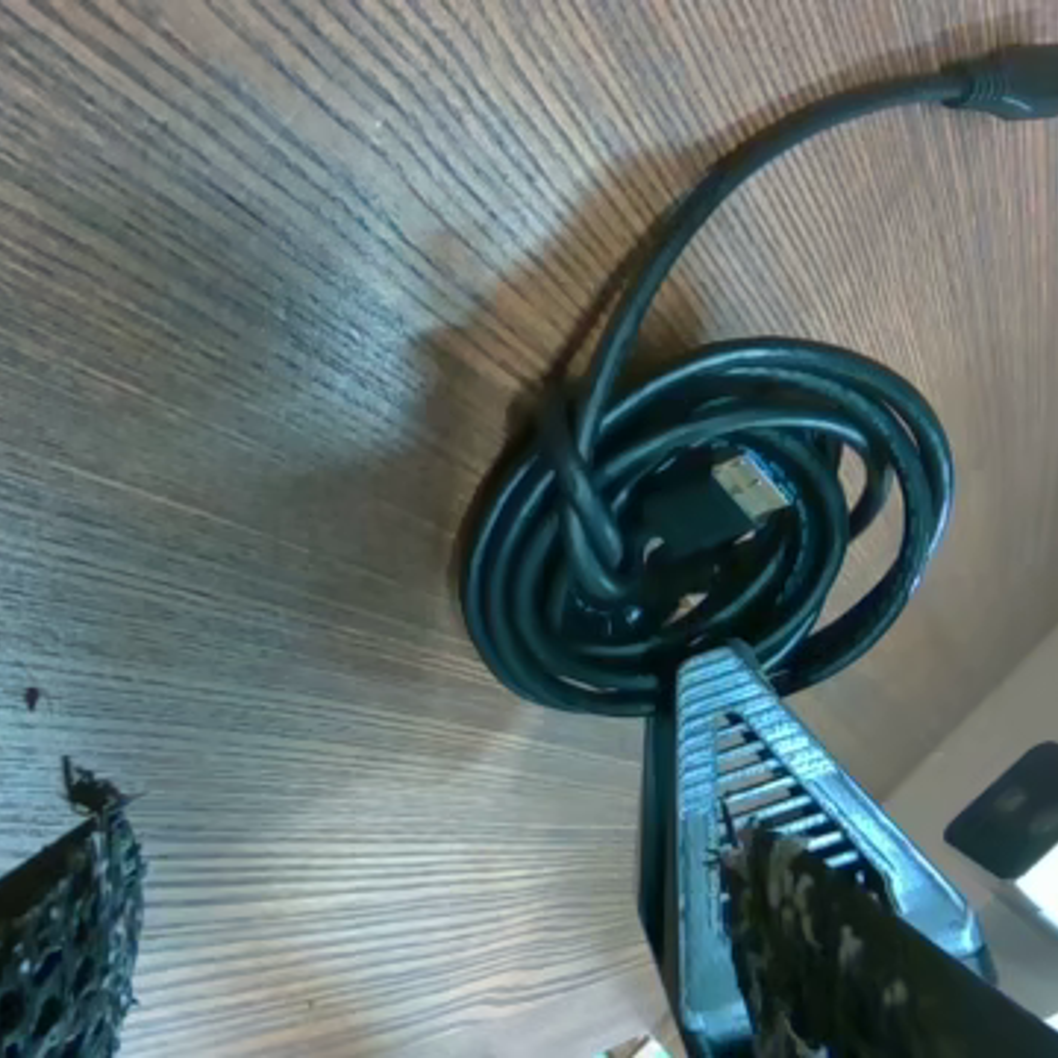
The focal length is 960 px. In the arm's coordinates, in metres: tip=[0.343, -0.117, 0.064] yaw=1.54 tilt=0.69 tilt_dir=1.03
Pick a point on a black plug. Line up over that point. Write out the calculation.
Black plug: at (1021, 77)
Going straight down, the gripper lands at: (130, 451)
Offset right in the image ≈ 0.209 m
Offset up in the image ≈ 0.017 m
Image right, in the arm's axes = (cos(yaw), sin(yaw)) = (cos(1.54), sin(1.54)) = (0.031, 1.000)
Image up, in the arm's axes = (-sin(yaw), cos(yaw)) = (-1.000, 0.031)
Move = offset right × image right + offset up × image up = 0.209 × (0.031, 1.000) + 0.017 × (-1.000, 0.031) = (-0.011, 0.210) m
Target = tip + move = (0.343, -0.117) + (-0.011, 0.210) = (0.332, 0.093) m
Distance to move = √((-0.011)² + 0.210²) = 0.210 m
Lined up before the move (within 0.02 m)? 0.210 ≥ 0.02, so no
